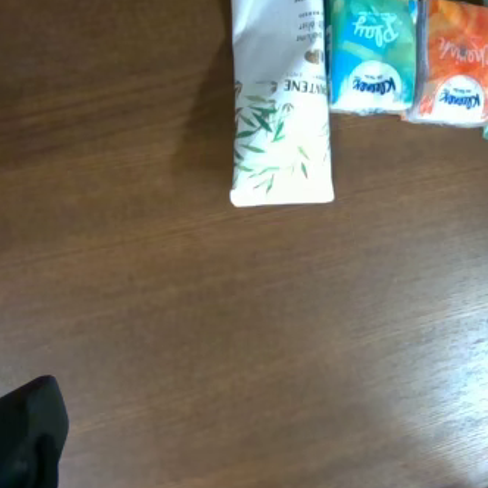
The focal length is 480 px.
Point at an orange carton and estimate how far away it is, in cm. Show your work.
Location: (454, 24)
Edge pixels: (446, 123), (464, 4)
Size in pixels = √((464 - 446)² + (123 - 4)²) = 120 px
True size ≈ 7.4 cm
Distance = focal length · true size / size in pixels = 480 · 7.4 / 120 = 29.6 cm
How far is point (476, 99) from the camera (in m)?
0.298
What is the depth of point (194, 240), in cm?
30.0
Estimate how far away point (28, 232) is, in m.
0.278
